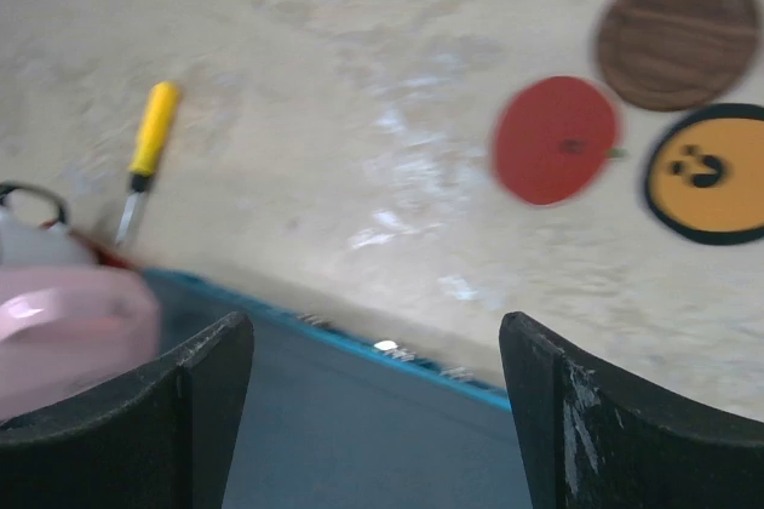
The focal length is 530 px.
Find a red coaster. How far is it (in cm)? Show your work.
Pixel: (555, 137)
Edge pixels: (505, 186), (599, 92)
Size in the image = √((599 - 505)² + (186 - 92)²) = 133 px
True size ≈ 8.1 cm
Depth = focal length · true size / size in the image = 530 · 8.1 / 133 = 32.3 cm
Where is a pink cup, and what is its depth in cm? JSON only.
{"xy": [52, 329], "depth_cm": 26.2}
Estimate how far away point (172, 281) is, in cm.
39.5
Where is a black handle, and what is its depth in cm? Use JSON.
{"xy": [6, 187], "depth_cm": 41.5}
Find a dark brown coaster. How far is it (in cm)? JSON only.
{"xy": [679, 26], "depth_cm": 31.2}
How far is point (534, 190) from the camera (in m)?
0.341
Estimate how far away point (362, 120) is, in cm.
39.4
